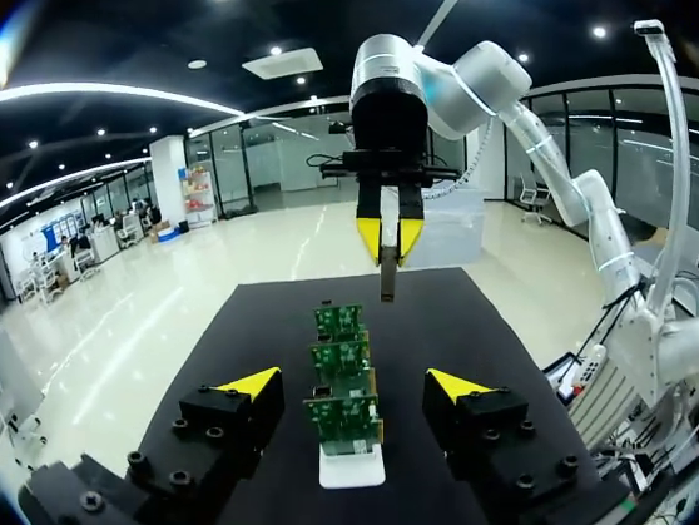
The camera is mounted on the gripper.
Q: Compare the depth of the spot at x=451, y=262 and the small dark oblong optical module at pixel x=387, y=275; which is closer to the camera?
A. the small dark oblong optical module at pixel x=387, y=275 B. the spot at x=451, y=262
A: A. the small dark oblong optical module at pixel x=387, y=275
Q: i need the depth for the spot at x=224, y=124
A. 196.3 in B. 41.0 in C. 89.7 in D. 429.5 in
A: A. 196.3 in
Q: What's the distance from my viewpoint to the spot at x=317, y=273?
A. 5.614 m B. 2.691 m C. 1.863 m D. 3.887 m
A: B. 2.691 m
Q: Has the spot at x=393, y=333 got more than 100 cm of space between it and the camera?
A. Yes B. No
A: B. No
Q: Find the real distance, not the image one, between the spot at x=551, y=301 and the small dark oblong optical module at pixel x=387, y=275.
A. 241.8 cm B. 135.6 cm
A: A. 241.8 cm
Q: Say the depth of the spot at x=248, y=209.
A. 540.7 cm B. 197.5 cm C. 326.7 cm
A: A. 540.7 cm
